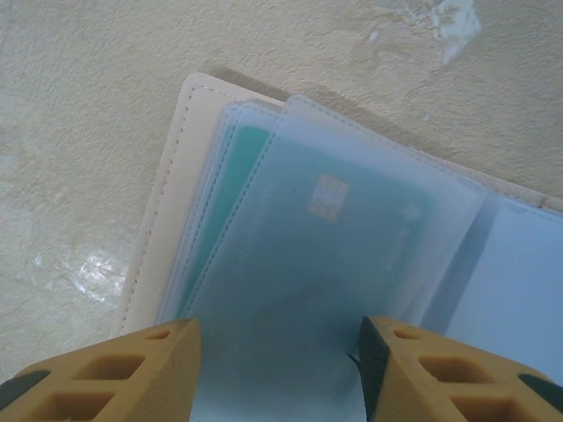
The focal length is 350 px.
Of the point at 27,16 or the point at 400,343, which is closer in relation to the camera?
the point at 400,343

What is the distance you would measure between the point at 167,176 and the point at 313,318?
0.060 m

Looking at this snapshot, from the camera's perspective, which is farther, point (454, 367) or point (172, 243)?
point (172, 243)

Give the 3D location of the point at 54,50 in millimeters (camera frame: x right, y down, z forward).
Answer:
(-67, -47, 102)

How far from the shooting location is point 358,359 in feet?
0.331

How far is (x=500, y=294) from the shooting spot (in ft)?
0.322

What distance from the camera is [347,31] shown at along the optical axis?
0.096 m

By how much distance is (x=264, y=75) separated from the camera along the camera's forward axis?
98 millimetres

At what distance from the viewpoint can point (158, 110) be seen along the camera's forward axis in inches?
3.98

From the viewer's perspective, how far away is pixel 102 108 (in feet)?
0.335

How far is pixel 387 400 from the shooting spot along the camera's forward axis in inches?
2.90

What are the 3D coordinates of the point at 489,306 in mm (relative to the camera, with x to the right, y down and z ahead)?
(60, 28, 99)

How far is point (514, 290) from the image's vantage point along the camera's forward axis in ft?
0.321

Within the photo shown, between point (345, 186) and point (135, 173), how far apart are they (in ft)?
0.203

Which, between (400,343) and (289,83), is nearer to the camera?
(400,343)

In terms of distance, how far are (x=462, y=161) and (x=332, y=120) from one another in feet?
0.125

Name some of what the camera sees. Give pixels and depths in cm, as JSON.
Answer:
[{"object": "card holder", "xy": [168, 221], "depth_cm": 10.3}, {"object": "teal credit card", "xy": [325, 229], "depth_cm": 9.6}]

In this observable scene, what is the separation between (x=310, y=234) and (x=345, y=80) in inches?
1.74
